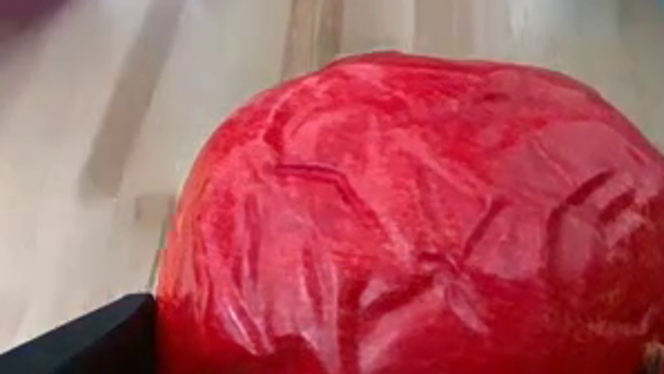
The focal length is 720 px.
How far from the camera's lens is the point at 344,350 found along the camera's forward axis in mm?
77

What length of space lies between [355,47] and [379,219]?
0.254 meters

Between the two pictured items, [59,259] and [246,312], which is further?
[59,259]

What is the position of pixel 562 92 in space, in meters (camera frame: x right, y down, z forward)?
(0.031, -0.013, 0.096)

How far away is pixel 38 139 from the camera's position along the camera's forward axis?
309 mm

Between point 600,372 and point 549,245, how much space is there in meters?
0.015

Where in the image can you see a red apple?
(435, 321)

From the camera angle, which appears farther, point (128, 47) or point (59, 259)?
point (128, 47)

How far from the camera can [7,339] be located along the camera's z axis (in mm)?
244

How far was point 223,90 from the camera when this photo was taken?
31.8 centimetres

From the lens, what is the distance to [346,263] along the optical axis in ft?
0.262

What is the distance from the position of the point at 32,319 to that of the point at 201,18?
0.554ft

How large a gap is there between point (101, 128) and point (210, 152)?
0.226 m

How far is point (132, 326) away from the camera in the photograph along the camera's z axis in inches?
3.80

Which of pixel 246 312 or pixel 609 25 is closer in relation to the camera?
pixel 246 312

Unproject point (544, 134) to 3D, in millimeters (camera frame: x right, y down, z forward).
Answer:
(26, -6, 88)

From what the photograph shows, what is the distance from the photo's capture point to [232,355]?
0.276ft

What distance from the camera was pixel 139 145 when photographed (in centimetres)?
30.0
